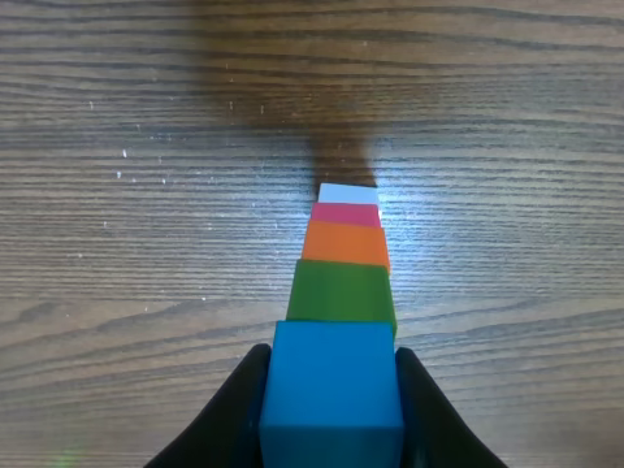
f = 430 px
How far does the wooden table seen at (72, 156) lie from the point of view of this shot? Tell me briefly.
Estimated at 19.3 cm.
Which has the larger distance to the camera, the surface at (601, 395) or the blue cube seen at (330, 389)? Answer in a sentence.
The surface at (601, 395) is the more distant one.
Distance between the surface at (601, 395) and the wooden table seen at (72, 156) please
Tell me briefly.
Approximately 30.3 cm.
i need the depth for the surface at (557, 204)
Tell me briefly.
18.8 cm.
